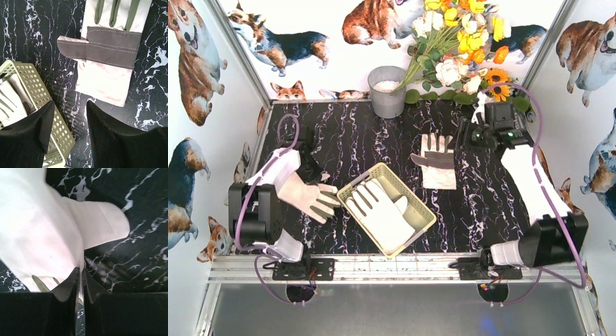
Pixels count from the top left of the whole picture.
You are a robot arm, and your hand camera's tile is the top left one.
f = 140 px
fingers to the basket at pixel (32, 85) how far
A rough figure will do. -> around 24 cm
